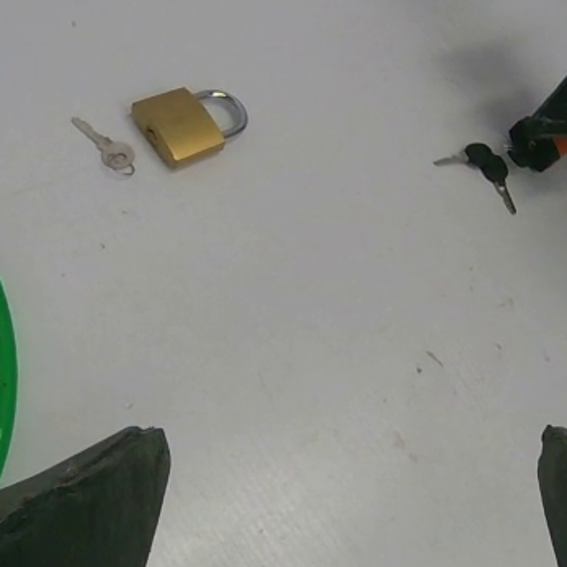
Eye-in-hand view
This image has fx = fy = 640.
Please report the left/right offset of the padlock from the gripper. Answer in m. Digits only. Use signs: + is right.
-0.113
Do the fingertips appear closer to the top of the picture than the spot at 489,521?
yes
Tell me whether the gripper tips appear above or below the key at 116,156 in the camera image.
below
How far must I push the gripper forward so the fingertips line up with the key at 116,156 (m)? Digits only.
0.267
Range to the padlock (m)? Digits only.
0.401
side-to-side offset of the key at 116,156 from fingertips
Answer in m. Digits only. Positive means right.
-0.147
